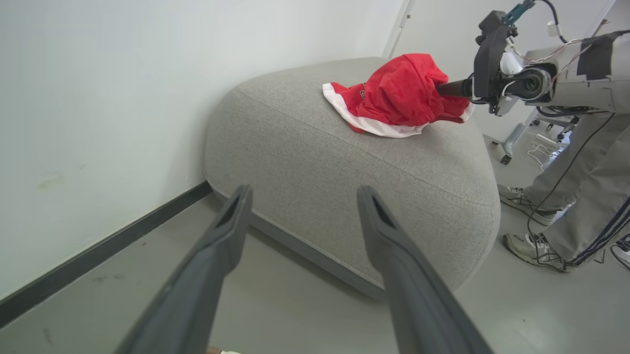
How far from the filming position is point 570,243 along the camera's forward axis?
2.572ft

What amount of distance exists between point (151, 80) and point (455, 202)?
1.718 feet

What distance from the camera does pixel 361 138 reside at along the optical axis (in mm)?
446

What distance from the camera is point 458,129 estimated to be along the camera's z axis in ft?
1.894

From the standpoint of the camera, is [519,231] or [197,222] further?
[519,231]

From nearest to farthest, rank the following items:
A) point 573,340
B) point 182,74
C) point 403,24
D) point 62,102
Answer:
point 62,102, point 182,74, point 573,340, point 403,24

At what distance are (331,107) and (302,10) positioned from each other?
36.7 centimetres

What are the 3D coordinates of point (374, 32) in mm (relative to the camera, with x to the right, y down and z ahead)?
(310, -749, 1349)

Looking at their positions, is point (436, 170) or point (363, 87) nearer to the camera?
point (436, 170)

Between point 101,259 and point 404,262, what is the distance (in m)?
0.593

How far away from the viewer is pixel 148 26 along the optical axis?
36.2 centimetres

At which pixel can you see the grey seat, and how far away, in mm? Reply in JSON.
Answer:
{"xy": [346, 161], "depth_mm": 436}

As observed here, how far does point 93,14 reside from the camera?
0.295 m

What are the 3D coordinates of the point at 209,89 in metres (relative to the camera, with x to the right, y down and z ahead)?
(-0.218, -0.181, 0.529)

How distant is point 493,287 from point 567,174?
623 millimetres

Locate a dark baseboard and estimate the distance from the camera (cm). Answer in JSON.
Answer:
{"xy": [94, 258], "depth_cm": 44.8}

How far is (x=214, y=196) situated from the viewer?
0.696m

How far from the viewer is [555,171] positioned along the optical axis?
104.0 centimetres

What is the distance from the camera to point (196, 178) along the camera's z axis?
2.066 feet
